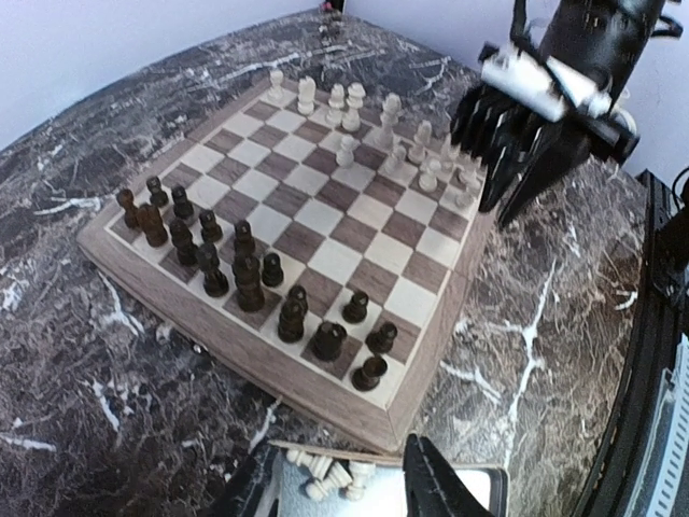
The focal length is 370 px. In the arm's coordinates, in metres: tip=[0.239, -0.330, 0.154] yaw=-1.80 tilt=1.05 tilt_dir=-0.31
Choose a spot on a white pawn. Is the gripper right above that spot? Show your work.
White pawn: pixel (338, 478)
Going straight down, the gripper lands at: (310, 476)
Gap right in the image ~ 0.016 m
Gap up in the image ~ -0.001 m
Image right, in the arm's axes = (cos(yaw), sin(yaw)) = (cos(-1.80), sin(-1.80)) = (-0.227, -0.974)
Image up, in the arm's axes = (-sin(yaw), cos(yaw)) = (0.974, -0.227)
Move = gap right * image right + gap up * image up = 0.016 * (-0.227, -0.974) + (-0.001) * (0.974, -0.227) = (-0.005, -0.015) m
New position = tip + move = (0.239, -0.330) + (-0.005, -0.015) = (0.234, -0.345) m
Distance to move = sqrt((-0.005)**2 + (-0.015)**2) = 0.016 m
Lined up (within 0.02 m)? 0.016 < 0.02, so yes
